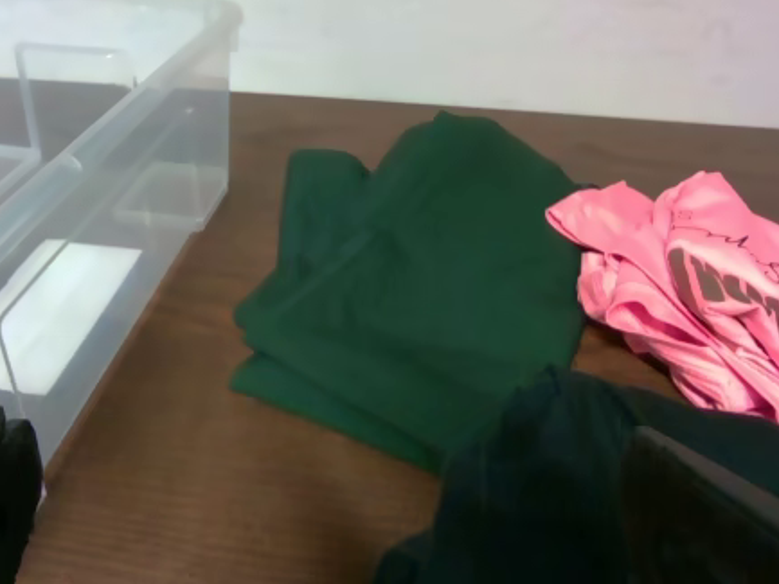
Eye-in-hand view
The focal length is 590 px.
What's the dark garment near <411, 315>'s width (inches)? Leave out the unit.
7.6
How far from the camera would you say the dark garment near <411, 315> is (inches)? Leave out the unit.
12.4
